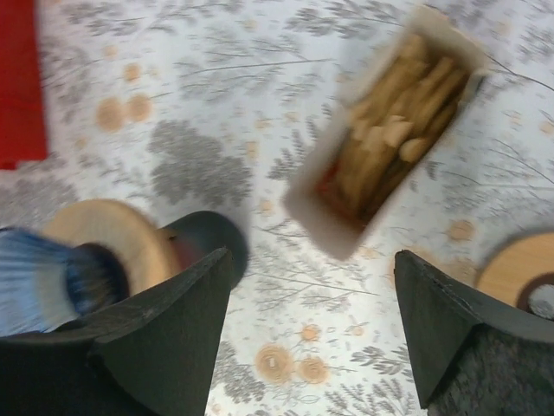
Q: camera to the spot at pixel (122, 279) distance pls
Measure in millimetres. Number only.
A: 259
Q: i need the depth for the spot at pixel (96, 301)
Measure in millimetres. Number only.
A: 221
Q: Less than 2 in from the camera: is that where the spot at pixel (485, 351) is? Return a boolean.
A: false
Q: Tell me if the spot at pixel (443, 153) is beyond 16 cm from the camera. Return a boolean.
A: true
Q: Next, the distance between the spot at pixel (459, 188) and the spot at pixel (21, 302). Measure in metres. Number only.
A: 0.31
